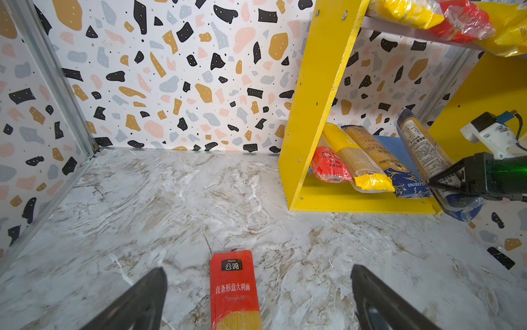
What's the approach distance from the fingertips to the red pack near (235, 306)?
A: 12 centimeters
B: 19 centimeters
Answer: A
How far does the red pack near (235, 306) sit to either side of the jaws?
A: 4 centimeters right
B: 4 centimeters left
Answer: B
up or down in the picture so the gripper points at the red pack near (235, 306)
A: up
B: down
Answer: B
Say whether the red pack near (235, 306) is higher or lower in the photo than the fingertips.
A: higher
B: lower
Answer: B
